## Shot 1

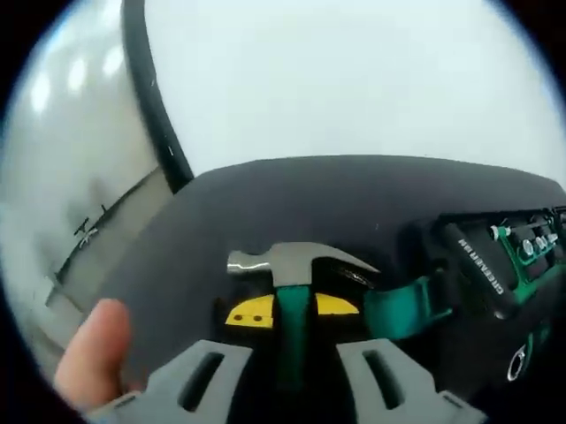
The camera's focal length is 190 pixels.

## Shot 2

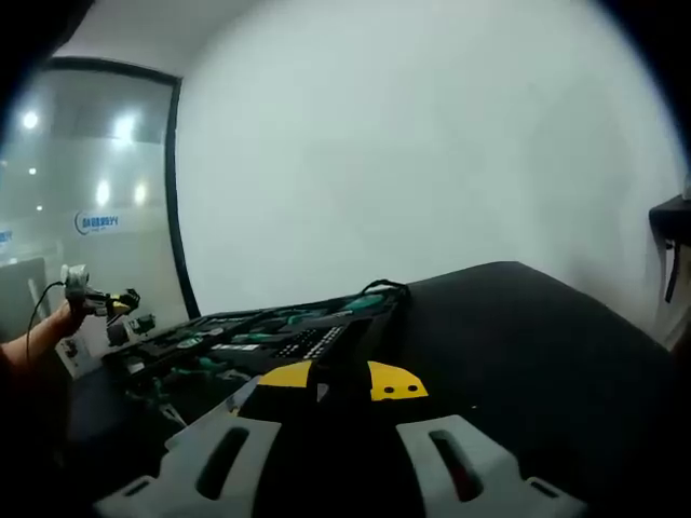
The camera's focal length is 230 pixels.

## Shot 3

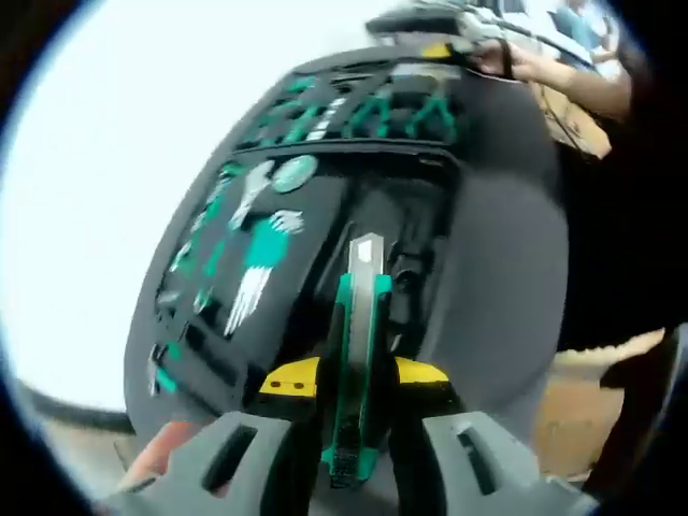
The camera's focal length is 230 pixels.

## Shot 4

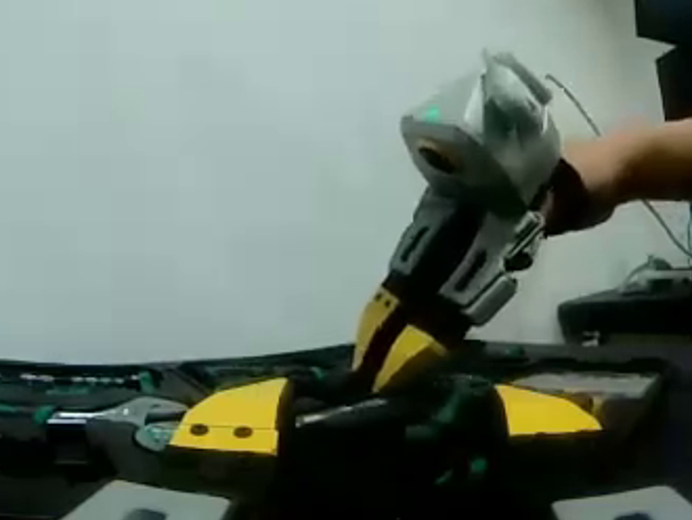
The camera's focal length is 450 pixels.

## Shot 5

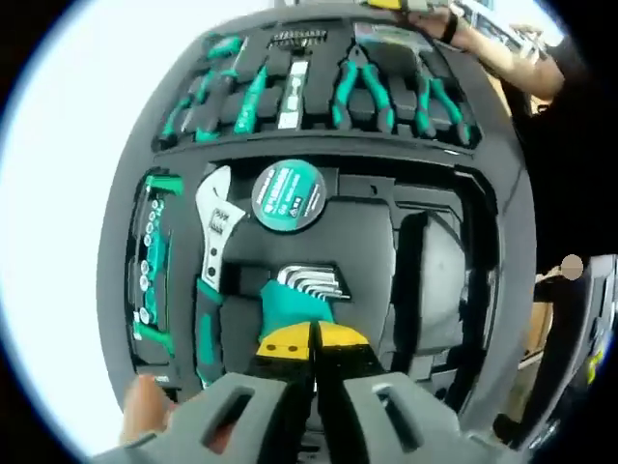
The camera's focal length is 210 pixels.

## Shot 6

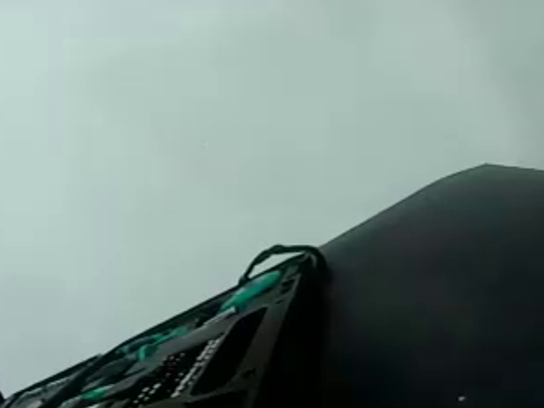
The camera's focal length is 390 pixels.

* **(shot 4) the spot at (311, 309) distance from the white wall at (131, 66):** 486mm
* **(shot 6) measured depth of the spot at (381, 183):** 545mm
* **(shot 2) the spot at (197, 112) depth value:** 801mm
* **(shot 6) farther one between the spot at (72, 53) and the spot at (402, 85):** the spot at (72, 53)
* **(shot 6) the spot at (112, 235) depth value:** 641mm
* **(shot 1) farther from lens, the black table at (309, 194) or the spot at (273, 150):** the spot at (273, 150)
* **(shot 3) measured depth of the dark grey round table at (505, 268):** 167mm
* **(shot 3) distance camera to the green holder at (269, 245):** 211mm
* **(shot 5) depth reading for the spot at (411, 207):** 158mm
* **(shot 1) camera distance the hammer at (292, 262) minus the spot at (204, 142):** -238mm
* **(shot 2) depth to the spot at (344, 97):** 536mm
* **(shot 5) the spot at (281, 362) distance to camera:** 71mm
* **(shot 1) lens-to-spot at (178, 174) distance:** 399mm
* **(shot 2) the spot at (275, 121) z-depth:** 632mm
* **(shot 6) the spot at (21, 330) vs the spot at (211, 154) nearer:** the spot at (211, 154)
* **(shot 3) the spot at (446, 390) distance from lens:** 72mm
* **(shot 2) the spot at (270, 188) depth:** 670mm
